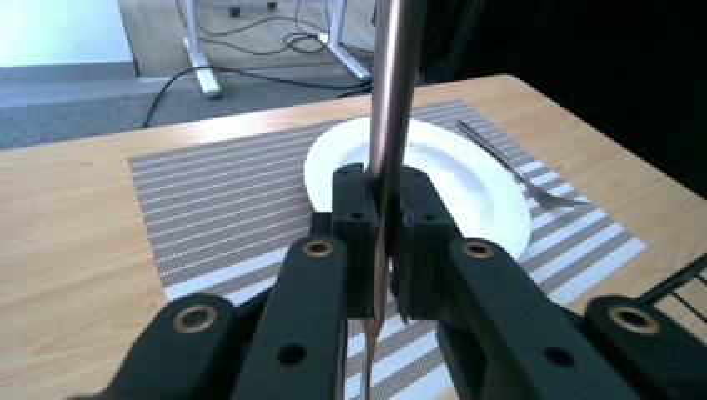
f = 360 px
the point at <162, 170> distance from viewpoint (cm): 33.4
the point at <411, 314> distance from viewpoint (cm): 8.9
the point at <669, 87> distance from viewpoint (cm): 99.1
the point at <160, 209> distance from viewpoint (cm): 30.3
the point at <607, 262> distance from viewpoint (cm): 35.7
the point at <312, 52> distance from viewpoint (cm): 204.7
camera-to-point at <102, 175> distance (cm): 31.7
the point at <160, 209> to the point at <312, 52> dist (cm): 193.9
